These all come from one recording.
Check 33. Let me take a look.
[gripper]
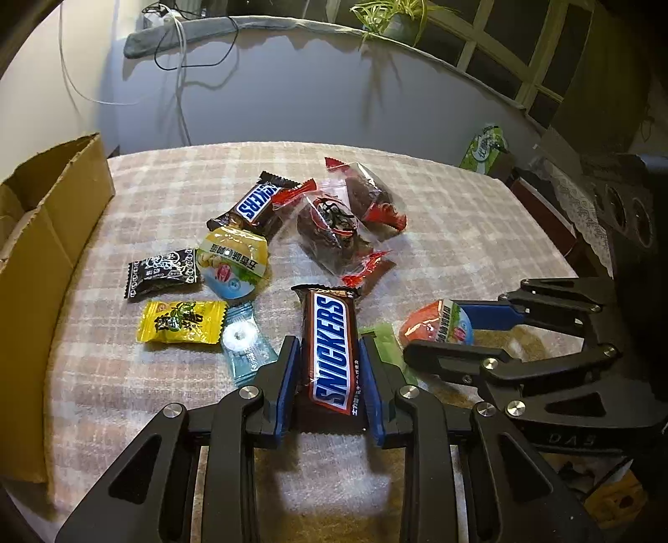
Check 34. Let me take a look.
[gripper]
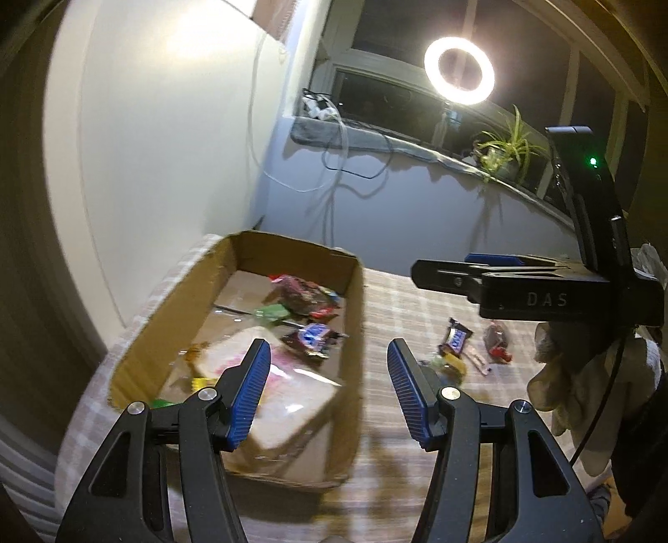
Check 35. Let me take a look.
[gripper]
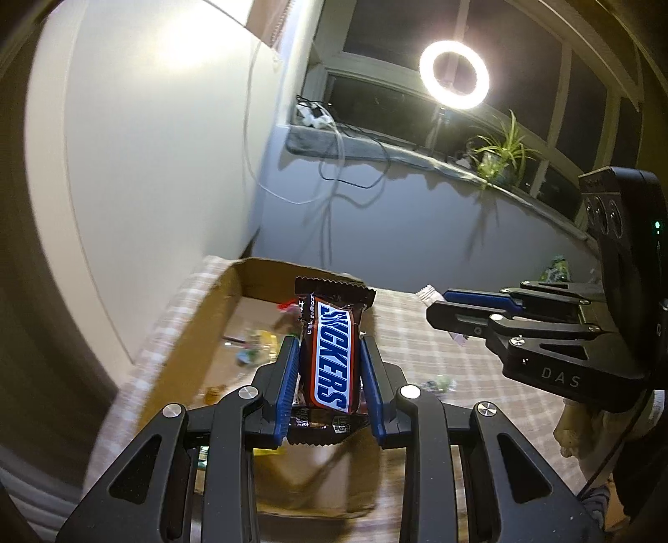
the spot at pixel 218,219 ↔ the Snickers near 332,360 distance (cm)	41.7
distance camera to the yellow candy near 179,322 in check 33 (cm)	11.3
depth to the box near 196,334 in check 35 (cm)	21.7
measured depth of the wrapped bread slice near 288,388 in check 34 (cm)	17.7
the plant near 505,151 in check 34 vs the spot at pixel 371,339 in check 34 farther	plant near 505,151 in check 34
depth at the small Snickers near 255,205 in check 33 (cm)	16.1
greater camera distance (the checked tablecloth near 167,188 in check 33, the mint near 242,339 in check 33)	checked tablecloth
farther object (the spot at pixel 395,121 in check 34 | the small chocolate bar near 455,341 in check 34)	spot at pixel 395,121 in check 34
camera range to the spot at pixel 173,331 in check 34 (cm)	20.0
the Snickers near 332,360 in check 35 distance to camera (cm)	10.7
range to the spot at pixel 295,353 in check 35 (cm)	10.9
